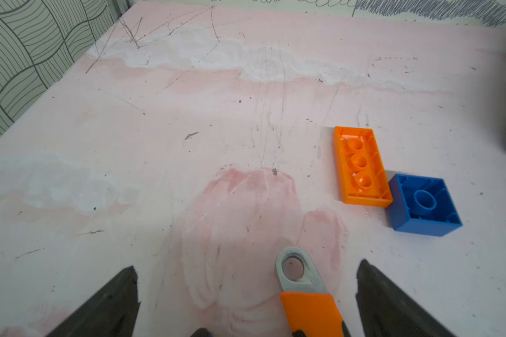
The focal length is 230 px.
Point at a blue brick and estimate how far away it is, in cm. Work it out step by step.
Position in the image: (423, 212)
Opposite edges: (422, 234), (428, 177)
Apparent size = sqrt((428 - 422)^2 + (234 - 177)^2) = 57 px
Actual size ≈ 3.6 cm
Distance from the camera = focal length * actual size / apparent size = 230 * 3.6 / 57 = 14.5 cm
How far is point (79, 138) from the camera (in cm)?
20.4
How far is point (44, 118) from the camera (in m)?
0.22
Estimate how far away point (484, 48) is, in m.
0.29
